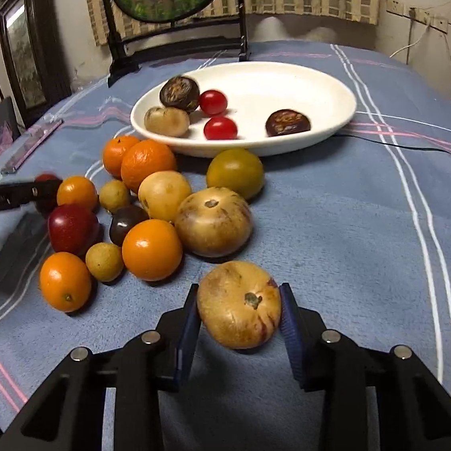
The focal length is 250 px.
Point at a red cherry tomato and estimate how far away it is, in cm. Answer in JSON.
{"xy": [219, 128], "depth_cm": 20.0}
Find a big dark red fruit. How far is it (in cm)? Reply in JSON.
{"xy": [74, 228], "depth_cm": 13.9}
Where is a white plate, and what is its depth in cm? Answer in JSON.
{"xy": [256, 89], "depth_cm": 30.5}
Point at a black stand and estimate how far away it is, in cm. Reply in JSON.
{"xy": [123, 64], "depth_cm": 49.4}
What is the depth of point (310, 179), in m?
0.185
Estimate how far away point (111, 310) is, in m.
0.130
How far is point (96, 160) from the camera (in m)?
0.241
